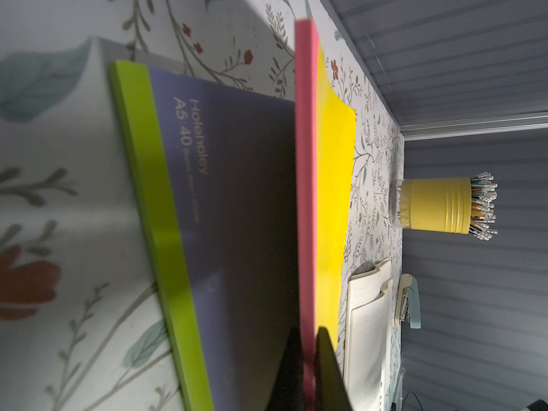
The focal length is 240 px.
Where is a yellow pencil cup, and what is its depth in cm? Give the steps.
Location: (430, 204)
Endpoints: (430, 179), (430, 230)
Apparent size = 230 - 179 = 51 px
Real size ~ 10.4 cm
Distance from the camera = focal length * real size / apparent size = 240 * 10.4 / 51 = 48.9 cm
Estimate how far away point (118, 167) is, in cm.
8.1
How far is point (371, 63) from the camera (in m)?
0.419
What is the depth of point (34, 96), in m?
0.063
